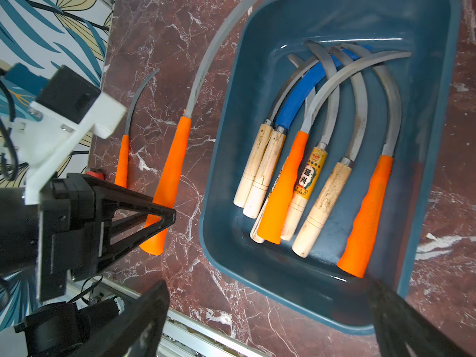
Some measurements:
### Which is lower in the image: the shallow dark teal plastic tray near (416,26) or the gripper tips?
The gripper tips.

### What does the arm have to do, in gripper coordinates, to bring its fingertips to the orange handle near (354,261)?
10.6 cm right, 10.9 cm down, 11.5 cm forward.

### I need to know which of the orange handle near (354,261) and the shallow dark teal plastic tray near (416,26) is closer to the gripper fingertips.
The orange handle.

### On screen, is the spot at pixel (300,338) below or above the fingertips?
Below.

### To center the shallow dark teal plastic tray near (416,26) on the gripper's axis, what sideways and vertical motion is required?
18.0 cm right, 13.1 cm up.

